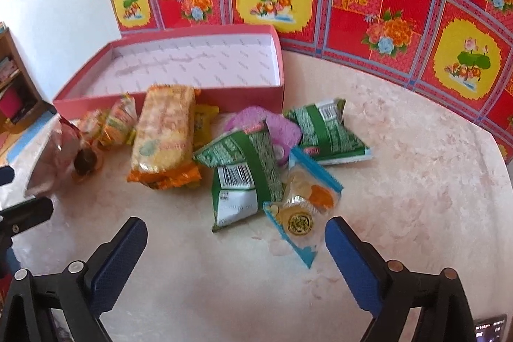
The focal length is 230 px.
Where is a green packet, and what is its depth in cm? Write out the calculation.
Location: (241, 157)
Endpoints: (228, 132), (249, 215)
Apparent span = √((249 - 228)² + (215 - 132)²) = 86 px
Real span ≈ 5.4 cm
Distance = focal length × real span / apparent span = 230 × 5.4 / 86 = 14.4 cm
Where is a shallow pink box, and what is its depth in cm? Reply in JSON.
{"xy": [235, 66], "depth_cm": 27.2}
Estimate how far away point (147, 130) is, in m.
0.151
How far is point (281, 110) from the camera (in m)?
0.209
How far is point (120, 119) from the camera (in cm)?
17.7
